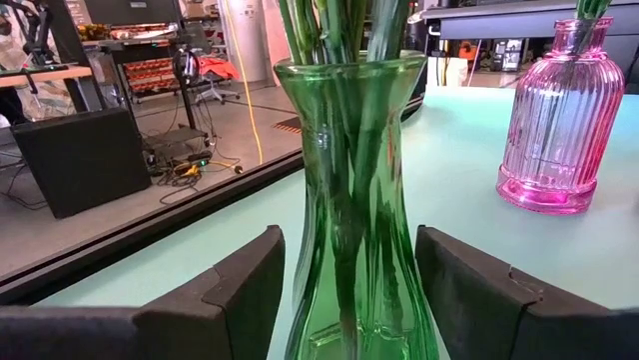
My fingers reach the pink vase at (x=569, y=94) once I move 148 mm right, 39 mm up and 117 mm forward.
